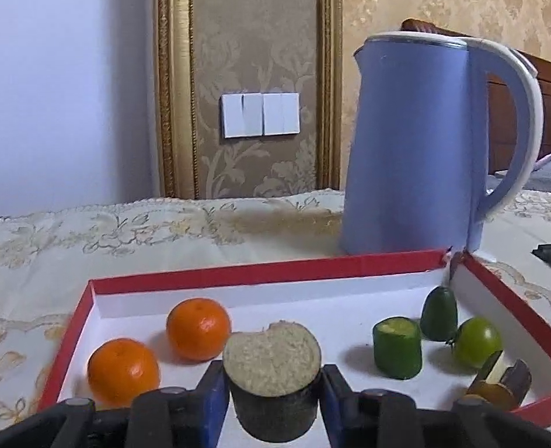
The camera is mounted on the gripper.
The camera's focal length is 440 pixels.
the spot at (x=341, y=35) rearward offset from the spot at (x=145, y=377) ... 27.7 in
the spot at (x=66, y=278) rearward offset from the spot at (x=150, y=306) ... 2.3 in
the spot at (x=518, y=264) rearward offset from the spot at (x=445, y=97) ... 2.8 in
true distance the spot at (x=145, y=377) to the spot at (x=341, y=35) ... 35.6 in
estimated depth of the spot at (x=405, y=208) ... 15.7 in
